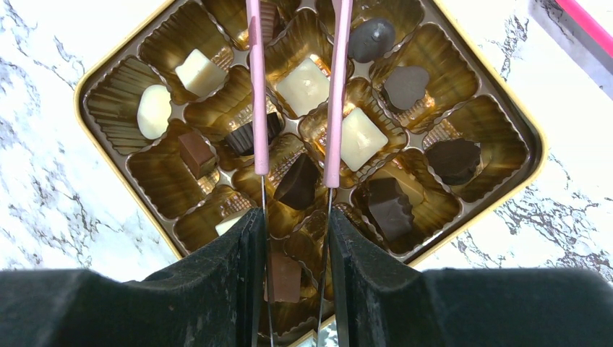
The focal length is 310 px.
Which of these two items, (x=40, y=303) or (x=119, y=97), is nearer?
(x=40, y=303)

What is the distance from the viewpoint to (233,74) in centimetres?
16.3

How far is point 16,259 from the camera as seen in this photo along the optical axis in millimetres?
241

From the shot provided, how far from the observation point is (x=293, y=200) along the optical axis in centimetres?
18.1

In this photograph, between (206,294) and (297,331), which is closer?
(206,294)

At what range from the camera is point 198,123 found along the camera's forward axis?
0.564 ft

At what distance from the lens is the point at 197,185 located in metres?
0.202

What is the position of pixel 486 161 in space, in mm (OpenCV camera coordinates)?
(98, -8, 171)

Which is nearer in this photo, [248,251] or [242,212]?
[248,251]

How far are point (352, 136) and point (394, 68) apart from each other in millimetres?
46

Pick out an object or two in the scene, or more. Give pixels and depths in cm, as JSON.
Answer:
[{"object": "gold tin", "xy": [170, 43], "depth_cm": 17.2}]

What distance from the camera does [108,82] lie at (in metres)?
0.172

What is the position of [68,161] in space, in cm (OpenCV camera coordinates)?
(-17.9, -1.0, 23.1)

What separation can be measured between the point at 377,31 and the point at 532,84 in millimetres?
106

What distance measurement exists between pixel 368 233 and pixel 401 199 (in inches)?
1.00

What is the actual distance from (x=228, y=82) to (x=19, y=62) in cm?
18.7

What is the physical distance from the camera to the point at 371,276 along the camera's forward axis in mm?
71

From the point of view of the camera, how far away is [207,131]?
6.88 inches
